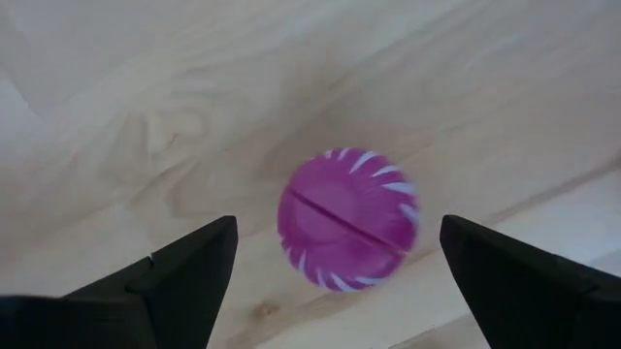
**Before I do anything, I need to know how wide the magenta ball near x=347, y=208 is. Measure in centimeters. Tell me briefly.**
To grasp the magenta ball near x=347, y=208, the gripper must open about 5.0 centimeters.

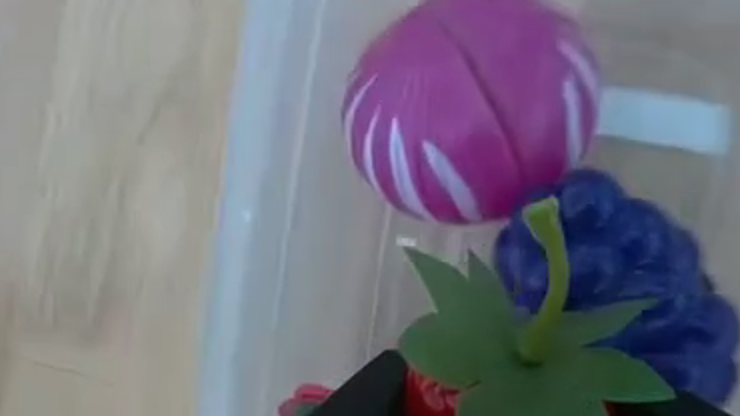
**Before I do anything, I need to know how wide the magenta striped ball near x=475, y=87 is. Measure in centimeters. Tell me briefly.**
To grasp the magenta striped ball near x=475, y=87, the gripper must open about 5.0 centimeters.

